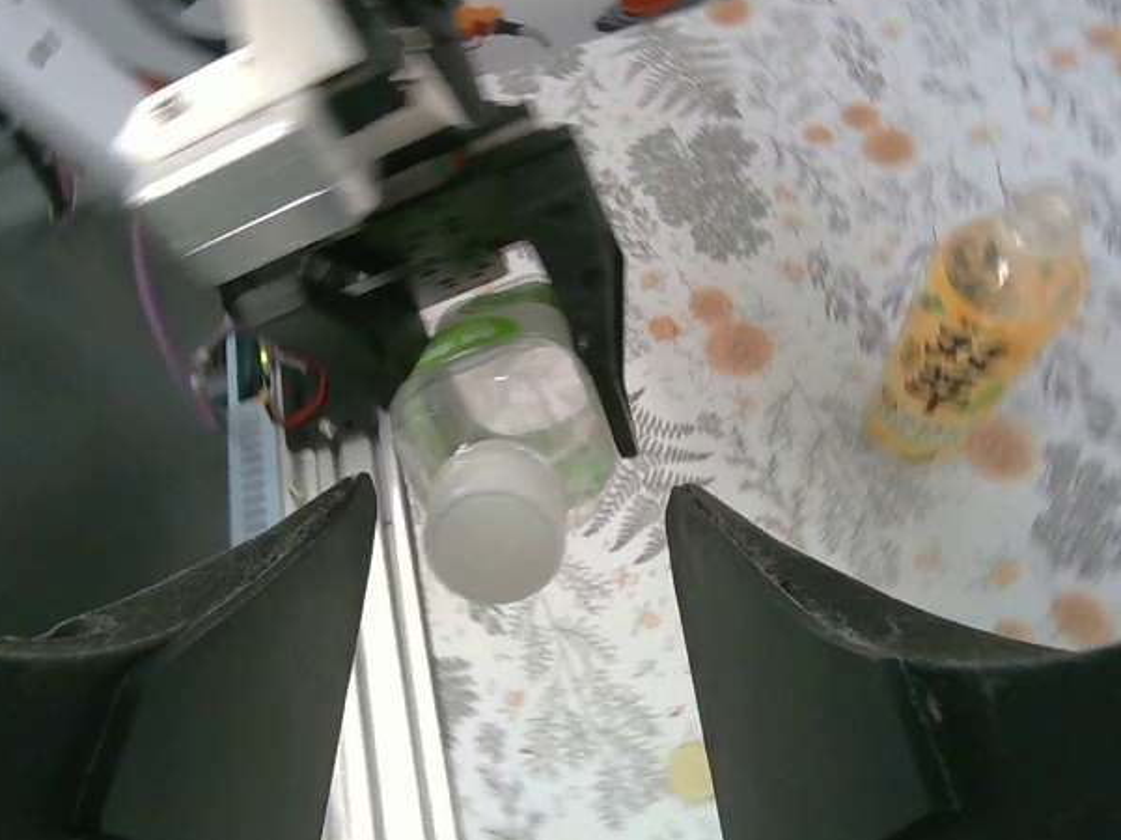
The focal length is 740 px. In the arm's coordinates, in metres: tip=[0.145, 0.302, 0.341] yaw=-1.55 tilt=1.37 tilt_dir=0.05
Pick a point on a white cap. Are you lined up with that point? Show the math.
White cap: at (497, 499)
Where the gripper would land, going straight down: (526, 511)
Gap right in the image ≈ -0.006 m
Gap up in the image ≈ 0.002 m
Image right, in the arm's axes = (cos(yaw), sin(yaw)) = (cos(-1.55), sin(-1.55)) = (0.021, -1.000)
Image up, in the arm's axes = (-sin(yaw), cos(yaw)) = (1.000, 0.021)
Move = gap right × image right + gap up × image up = -0.006 × (0.021, -1.000) + 0.002 × (1.000, 0.021) = (0.002, 0.006) m
Goal = tip + move = (0.145, 0.302) + (0.002, 0.006) = (0.147, 0.308) m
Length of the move = √(0.002² + 0.006²) = 0.006 m
Lined up (within 0.02 m)? 0.006 < 0.02, so yes
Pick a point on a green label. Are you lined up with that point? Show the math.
Green label: at (472, 335)
Where the gripper would land, going straight down: (526, 511)
Gap right in the image ≈ -0.022 m
Gap up in the image ≈ 0.067 m
Image right, in the arm's axes = (cos(yaw), sin(yaw)) = (cos(-1.55), sin(-1.55)) = (0.021, -1.000)
Image up, in the arm's axes = (-sin(yaw), cos(yaw)) = (1.000, 0.021)
Move = gap right × image right + gap up × image up = -0.022 × (0.021, -1.000) + 0.067 × (1.000, 0.021) = (0.067, 0.023) m
Goal = tip + move = (0.145, 0.302) + (0.067, 0.023) = (0.212, 0.325) m
Length of the move = √(0.067² + 0.023²) = 0.071 m
Lined up (within 0.02 m)? 0.071 ≥ 0.02, so no
